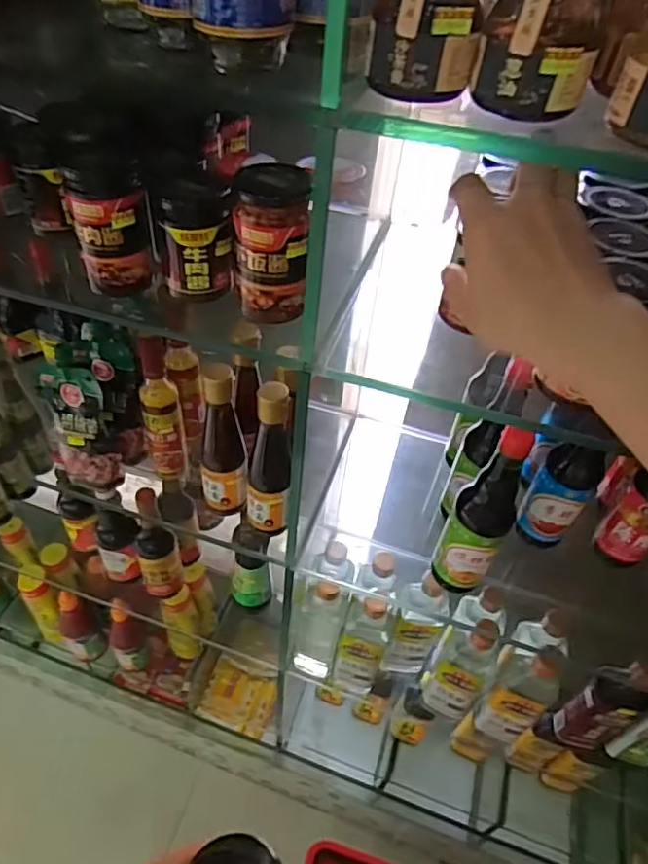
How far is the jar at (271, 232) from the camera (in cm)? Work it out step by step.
Endpoints: (272, 161), (272, 324)
True size ≈ 13.5 cm
Size in the image = 324 − 161 = 163 px
Focal length ≈ 580 px
Depth = focal length × true size / size in the image = 580 × 13.5 / 163 = 48.0 cm
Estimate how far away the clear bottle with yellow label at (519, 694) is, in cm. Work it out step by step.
Endpoints: (551, 646), (506, 744)
True size ≈ 14.4 cm
Size in the image = √((551 − 506)² + (744 − 646)²) = 108 px
Depth = focal length × true size / size in the image = 580 × 14.4 / 108 = 77.3 cm
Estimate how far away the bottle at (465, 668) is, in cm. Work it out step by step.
Endpoints: (484, 618), (440, 716)
True size ≈ 14.9 cm
Size in the image = √((484 − 440)² + (716 − 618)²) = 107 px
Depth = focal length × true size / size in the image = 580 × 14.9 / 107 = 80.8 cm
